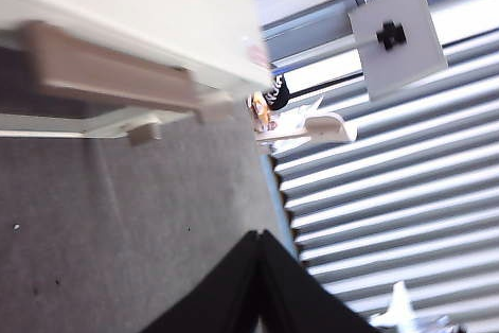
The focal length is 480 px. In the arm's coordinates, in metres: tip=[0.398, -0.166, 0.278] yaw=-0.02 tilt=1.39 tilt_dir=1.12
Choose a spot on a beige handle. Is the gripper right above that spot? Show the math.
Beige handle: at (108, 75)
Going straight down, the gripper lands: left of the picture
Gap right in the picture ≈ -0.002 m
Gap up in the picture ≈ 0.115 m
Picture right, in the arm's axes = (cos(yaw), sin(yaw)) = (cos(-0.02), sin(-0.02)) = (1.000, -0.020)
Picture up, in the arm's axes = (-sin(yaw), cos(yaw)) = (0.020, 1.000)
Move = gap right × picture right + gap up × picture up = -0.002 × (1.000, -0.020) + 0.115 × (0.020, 1.000) = (0.000, 0.115) m
Target = tip + move = (0.398, -0.166) + (0.000, 0.115) = (0.398, -0.051) m
Length of the move = √(0.000² + 0.115²) = 0.115 m
Lined up (within 0.02 m)? 0.115 ≥ 0.02, so no
